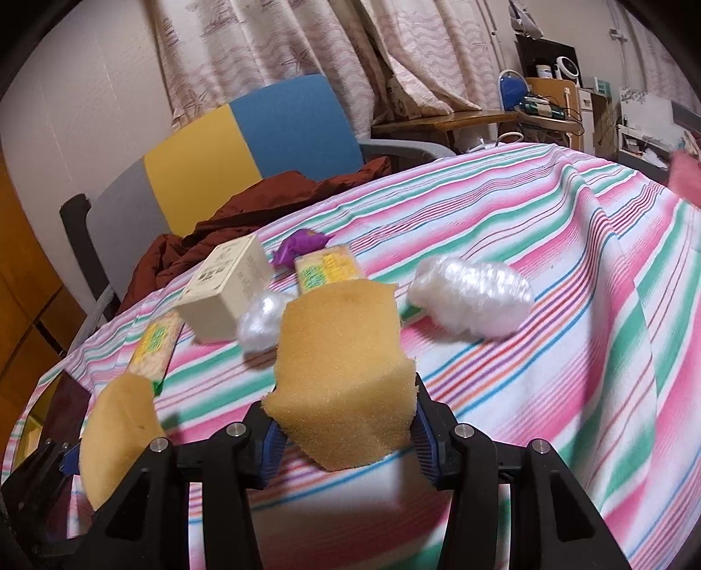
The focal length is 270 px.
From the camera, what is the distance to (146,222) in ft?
2.414

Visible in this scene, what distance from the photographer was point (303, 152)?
816 millimetres

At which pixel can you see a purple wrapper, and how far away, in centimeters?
[300, 246], 24.8 centimeters

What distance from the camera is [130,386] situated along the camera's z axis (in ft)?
0.357

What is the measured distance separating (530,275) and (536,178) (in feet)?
0.765

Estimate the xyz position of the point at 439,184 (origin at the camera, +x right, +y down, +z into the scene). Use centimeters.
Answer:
(12.3, -16.6, 32.5)

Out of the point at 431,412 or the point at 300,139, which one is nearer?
the point at 431,412

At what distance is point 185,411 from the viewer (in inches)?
6.34

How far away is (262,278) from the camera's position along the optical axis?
0.803 ft

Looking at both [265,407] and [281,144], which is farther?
[281,144]

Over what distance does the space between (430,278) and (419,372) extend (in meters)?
0.051

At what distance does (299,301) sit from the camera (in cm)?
12.5

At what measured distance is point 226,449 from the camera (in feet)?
0.214

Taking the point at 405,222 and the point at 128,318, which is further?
the point at 128,318

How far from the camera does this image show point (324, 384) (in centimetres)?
8.5

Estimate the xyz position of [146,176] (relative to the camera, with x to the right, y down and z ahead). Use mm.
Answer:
(-725, -470, 682)

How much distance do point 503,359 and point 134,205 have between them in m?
1.109

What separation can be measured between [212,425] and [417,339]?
0.466 feet

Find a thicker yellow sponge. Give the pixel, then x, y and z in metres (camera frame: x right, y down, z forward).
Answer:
(341, 364), at (-0.002, 0.019, 0.091)
